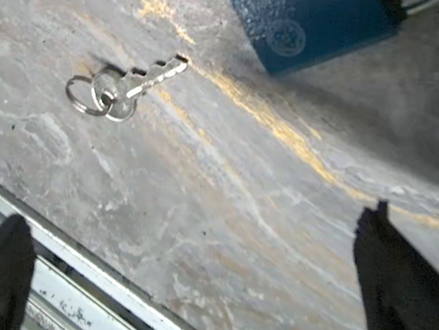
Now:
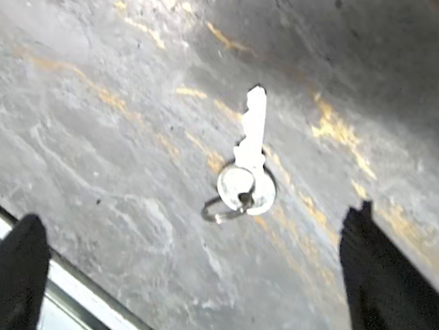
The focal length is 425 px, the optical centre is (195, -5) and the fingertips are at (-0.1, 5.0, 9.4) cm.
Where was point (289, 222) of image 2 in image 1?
[145, 107]
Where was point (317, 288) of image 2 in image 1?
[182, 168]
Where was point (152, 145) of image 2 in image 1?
[36, 62]
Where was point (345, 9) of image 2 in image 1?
out of view
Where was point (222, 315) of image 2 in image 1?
[122, 214]
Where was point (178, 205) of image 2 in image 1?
[66, 114]
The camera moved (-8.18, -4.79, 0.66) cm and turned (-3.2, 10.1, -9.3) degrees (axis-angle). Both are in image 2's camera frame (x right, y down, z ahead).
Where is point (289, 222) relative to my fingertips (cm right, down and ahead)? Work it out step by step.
Match in image 1: (145, 107)
Lens distortion: small
Corrected for the turn = (145, 107) rotated by (3.2, -10.1, 9.3) degrees = (52, 70)
Parallax in x = 52 - 289 = -237 px
Pixels from centre = 52 - 195 = -143 px
Depth = (focal length × move right - pixels from centre × move ahead) / parallax = (425 × (-8.18) - (-143) × 0.66) / (-237) = (-3476.5 - (-94.38)) / (-237) = -3382.12 / (-237) = 14.3 cm
Right of the camera ≈ 3.2 cm
Down from the camera ≈ 7.2 cm
From the fingertips = (right, down, depth) - fingertips = (3.2, 7.2, 14.3) - (-0.1, 5.0, 9.4) = (3.3, 2.2, 4.9) cm
Between the fingers? no
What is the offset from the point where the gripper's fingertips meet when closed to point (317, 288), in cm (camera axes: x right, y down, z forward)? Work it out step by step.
Match in image 1: (182, 168)
Lens distortion: small
Corrected for the turn = (182, 168) rotated by (3.2, -10.1, 9.3) degrees = (81, 135)
Parallax in x = 81 - 317 = -236 px
Pixels from centre = 81 - 195 = -114 px
Depth = (focal length × move right - pixels from centre × move ahead) / parallax = (425 × (-8.18) - (-114) × 0.66) / (-236) = (-3476.5 - (-75.24)) / (-236) = -3401.26 / (-236) = 14.4 cm
Right of the camera ≈ 4.2 cm
Down from the camera ≈ 9.3 cm
From the fingertips = (right, down, depth) - fingertips = (4.2, 9.3, 14.4) - (-0.1, 5.0, 9.4) = (4.3, 4.3, 5.0) cm
Between the fingers? no
